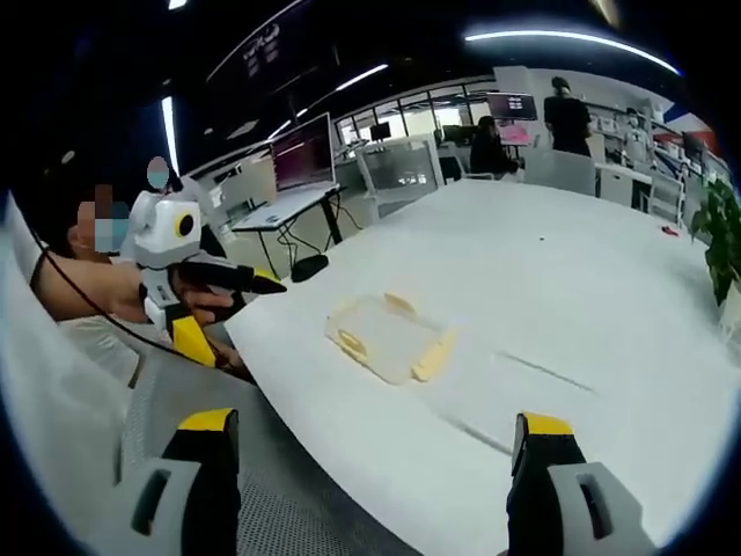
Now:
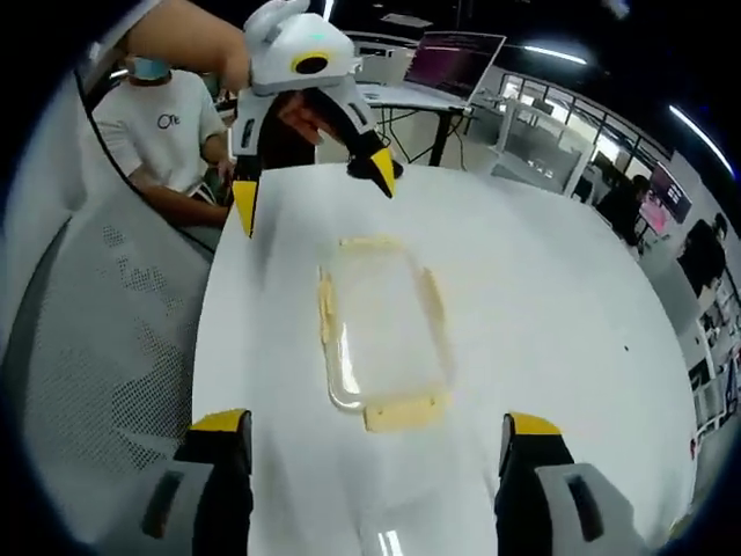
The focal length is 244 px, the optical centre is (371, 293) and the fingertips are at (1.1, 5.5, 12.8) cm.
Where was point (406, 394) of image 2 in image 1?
[424, 349]
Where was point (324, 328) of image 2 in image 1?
[357, 356]
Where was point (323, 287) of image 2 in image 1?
[339, 340]
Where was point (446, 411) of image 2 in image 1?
[452, 343]
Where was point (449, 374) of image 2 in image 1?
[437, 329]
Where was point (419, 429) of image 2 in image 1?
[447, 360]
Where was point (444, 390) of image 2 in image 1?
[440, 335]
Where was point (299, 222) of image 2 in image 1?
[283, 329]
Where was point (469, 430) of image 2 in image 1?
[473, 342]
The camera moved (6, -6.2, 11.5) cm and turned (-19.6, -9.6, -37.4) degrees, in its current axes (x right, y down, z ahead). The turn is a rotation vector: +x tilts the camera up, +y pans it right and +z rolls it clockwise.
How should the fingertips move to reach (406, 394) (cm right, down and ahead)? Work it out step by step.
Same point in image 1: (424, 349)
Lens distortion: small
Corrected for the turn = (424, 349) rotated by (19.6, 9.6, 37.4) degrees = (444, 304)
Disparity in y = 304 - 394 = -90 px
Pixels from centre = 304 - 293 = 11 px
Depth = (focal length × move down - pixels from centre × move ahead) / disparity = (244 × (-6.2) - 11 × 11.5) / (-90) = (-1512.8 - 126.5) / (-90) = -1639.3 / (-90) = 18.2 cm
Right of the camera ≈ 2.8 cm
Down from the camera ≈ 8.0 cm
Offset = (right, down, depth) - fingertips = (2.8, 8.0, 18.2) - (1.1, 5.5, 12.8) = (1.7, 2.5, 5.4) cm
Would closing now pinch that exact spot? no
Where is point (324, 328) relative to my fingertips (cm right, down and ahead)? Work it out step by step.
Same point in image 1: (357, 356)
Lens distortion: small
Corrected for the turn = (357, 356) rotated by (19.6, 9.6, 37.4) degrees = (387, 269)
Disparity in x = 387 - 324 = 63 px
Pixels from centre = 387 - 371 = 16 px
Depth = (focal length × move right - pixels from centre × move ahead) / disparity = (244 × 6 - 16 × 11.5) / 63 = (1464 - 184) / 63 = 1280 / 63 = 20.3 cm
Right of the camera = (x - centre x) × depth / focal length = (324 - 371) × 20.3 / 244 = -3.9 cm
Down from the camera = (y - centre y) × depth / focal length = (328 - 293) × 20.3 / 244 = 2.9 cm
Offset = (right, down, depth) - fingertips = (-3.9, 2.9, 20.3) - (1.1, 5.5, 12.8) = (-5.0, -2.6, 7.5) cm
Would closing now pinch that exact spot? no
